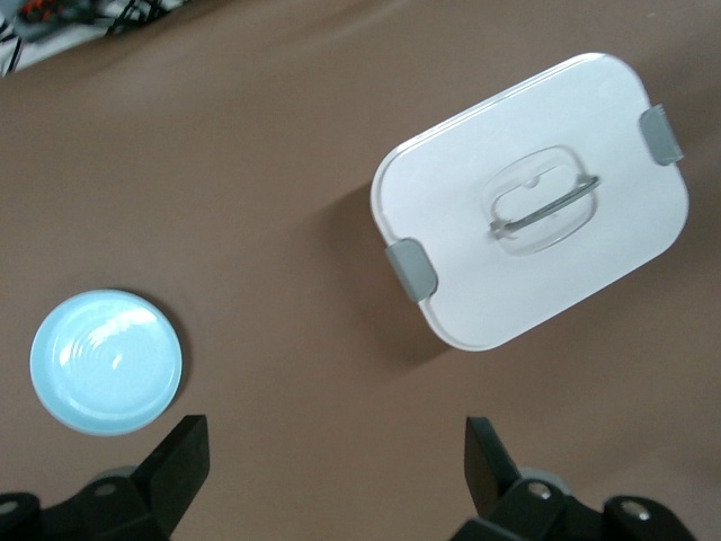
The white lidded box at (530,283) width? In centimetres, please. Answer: 24.1 cm
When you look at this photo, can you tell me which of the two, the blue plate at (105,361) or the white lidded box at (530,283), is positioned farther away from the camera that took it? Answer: the blue plate
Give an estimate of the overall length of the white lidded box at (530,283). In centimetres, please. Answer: 33.9 cm
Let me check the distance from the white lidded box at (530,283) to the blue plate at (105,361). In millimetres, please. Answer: 535 mm
